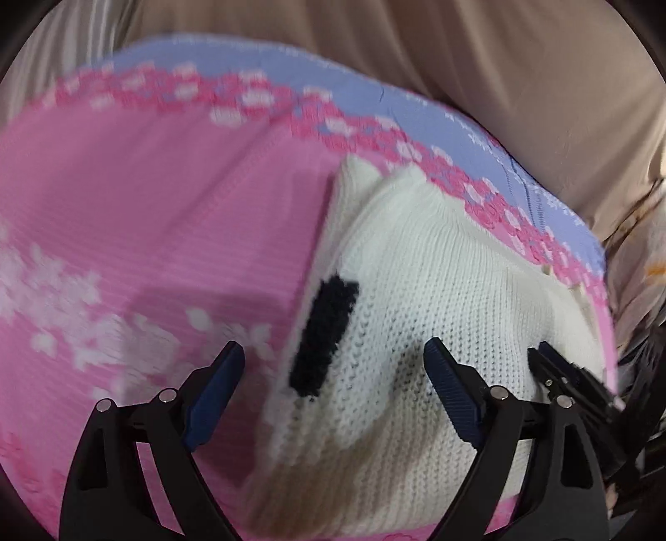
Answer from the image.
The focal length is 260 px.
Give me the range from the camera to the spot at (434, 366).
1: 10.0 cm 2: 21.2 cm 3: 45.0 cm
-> 1
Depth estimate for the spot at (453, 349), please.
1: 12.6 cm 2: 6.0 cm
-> 1
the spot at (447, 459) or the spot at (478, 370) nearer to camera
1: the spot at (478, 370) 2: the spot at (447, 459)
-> 2
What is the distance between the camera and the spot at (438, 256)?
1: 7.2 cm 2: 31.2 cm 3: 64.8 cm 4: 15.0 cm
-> 4
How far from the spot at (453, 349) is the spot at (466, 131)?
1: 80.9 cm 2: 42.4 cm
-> 2
